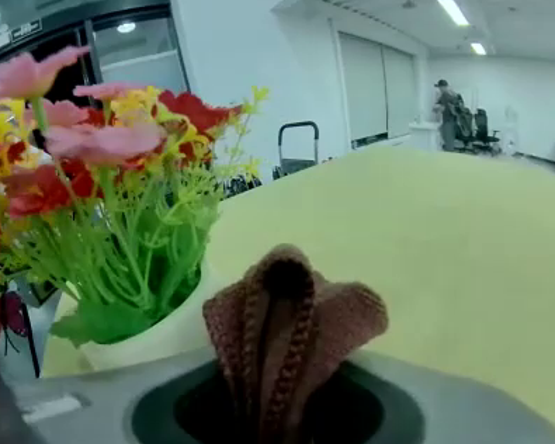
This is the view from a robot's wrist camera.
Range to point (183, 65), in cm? approximately 207.4 centimetres
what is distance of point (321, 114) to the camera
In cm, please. approximately 305.1 centimetres
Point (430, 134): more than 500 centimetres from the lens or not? no
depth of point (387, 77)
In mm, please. approximately 3959 millimetres
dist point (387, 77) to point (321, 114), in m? approximately 2.547 metres
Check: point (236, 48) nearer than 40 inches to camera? no
